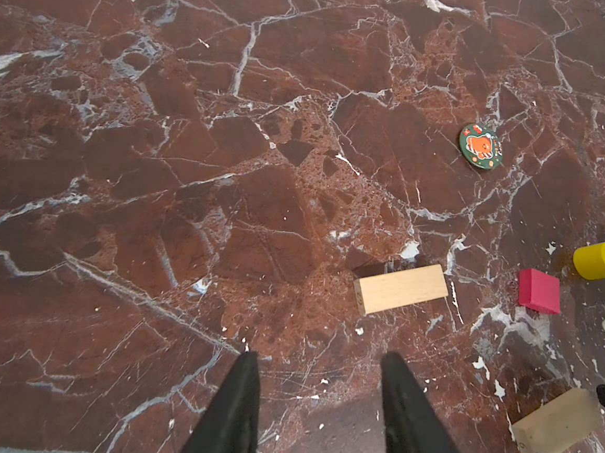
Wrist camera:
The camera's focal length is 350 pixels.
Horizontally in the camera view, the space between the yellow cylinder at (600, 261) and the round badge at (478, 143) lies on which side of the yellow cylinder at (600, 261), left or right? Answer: Left.
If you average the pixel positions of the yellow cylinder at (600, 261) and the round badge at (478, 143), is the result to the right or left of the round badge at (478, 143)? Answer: Right.
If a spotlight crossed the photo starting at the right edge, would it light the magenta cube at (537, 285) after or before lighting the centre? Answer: Before.
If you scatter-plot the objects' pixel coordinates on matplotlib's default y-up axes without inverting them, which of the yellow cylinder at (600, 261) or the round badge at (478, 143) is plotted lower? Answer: The round badge.
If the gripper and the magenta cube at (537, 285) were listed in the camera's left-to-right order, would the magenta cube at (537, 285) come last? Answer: Yes.
